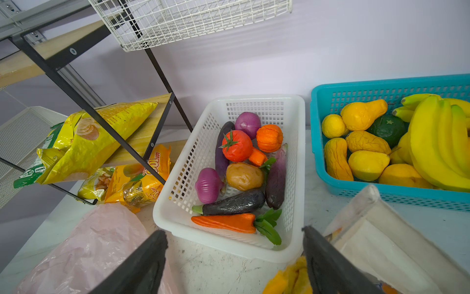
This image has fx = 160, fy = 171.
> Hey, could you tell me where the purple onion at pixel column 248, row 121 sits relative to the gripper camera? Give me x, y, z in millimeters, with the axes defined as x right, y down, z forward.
(44, -50, 436)
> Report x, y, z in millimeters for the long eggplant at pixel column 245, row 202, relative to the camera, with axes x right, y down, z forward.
(28, 116, 337)
